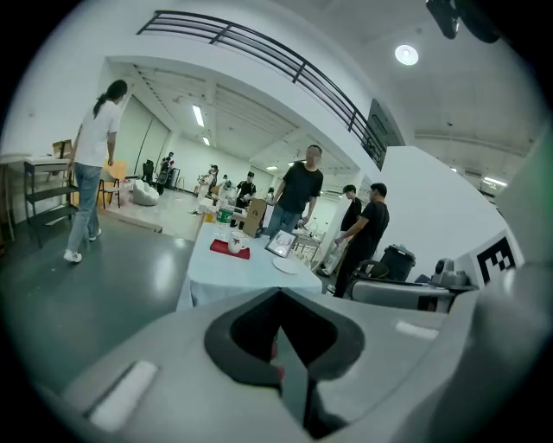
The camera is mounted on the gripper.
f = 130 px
**Which is more close to camera, pixel [370, 170] or pixel [186, 255]?**
Measured from the camera, the closer of pixel [370, 170] and pixel [186, 255] is pixel [186, 255].

**Pixel [319, 126] closer than pixel [333, 153]?**
Yes

**Which of these two is further from the camera: pixel [316, 250], pixel [167, 186]?**
Depth comparison of pixel [316, 250] and pixel [167, 186]: the farther is pixel [167, 186].

**Estimate the distance from the camera to pixel [269, 131].**
The distance from the camera to pixel [269, 131] is 2.86 metres.

**what is distance between pixel [269, 131] and pixel [333, 153]**
A straight line from pixel [269, 131] to pixel [333, 153] would be 1.66 metres long.

